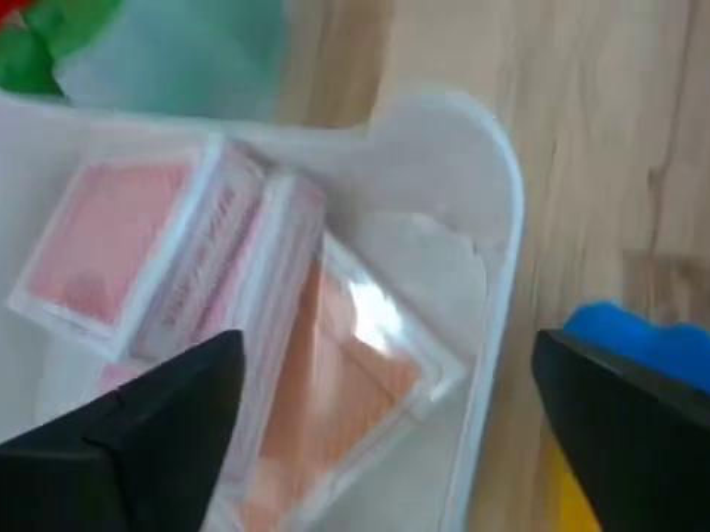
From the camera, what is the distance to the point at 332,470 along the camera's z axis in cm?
16.4

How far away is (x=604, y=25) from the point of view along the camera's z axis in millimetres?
160

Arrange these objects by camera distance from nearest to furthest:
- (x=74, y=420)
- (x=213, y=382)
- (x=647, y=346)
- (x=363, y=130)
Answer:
(x=74, y=420)
(x=213, y=382)
(x=647, y=346)
(x=363, y=130)

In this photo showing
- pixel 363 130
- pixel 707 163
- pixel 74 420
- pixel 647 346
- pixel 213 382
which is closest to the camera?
pixel 74 420

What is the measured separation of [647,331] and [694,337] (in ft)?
0.033

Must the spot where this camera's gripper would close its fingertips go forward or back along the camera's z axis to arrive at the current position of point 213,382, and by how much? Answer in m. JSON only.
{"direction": "back", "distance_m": 0.023}

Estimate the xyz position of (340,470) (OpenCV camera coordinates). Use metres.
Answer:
(-0.005, 0.070, 0.163)

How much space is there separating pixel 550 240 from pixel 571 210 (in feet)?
0.038

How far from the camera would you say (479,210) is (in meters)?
0.160

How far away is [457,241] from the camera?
0.164 m

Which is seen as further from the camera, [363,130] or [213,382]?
[363,130]

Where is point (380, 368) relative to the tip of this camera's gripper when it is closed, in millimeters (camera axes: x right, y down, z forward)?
(-1, 15, 55)

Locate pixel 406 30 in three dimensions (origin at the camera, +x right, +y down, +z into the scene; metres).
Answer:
(0.020, -0.090, 0.184)

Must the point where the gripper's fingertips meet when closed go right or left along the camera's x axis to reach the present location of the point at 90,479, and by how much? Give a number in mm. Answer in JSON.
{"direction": "left", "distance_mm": 40}

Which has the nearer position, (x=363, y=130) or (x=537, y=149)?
(x=537, y=149)

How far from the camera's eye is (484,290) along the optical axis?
0.158 metres

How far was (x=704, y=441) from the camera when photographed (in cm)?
6.3

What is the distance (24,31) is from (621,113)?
0.226 meters

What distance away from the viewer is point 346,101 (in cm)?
18.6

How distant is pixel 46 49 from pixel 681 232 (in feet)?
0.779

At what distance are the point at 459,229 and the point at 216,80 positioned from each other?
3.93 inches

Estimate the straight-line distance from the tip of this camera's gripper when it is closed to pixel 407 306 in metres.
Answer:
0.057

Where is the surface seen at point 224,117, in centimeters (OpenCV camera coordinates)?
(-5.0, -5.6, 18.1)

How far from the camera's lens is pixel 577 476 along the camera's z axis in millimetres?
91

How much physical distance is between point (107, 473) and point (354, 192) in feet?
0.442

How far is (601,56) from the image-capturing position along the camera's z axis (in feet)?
0.522

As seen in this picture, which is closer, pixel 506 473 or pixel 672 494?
pixel 672 494
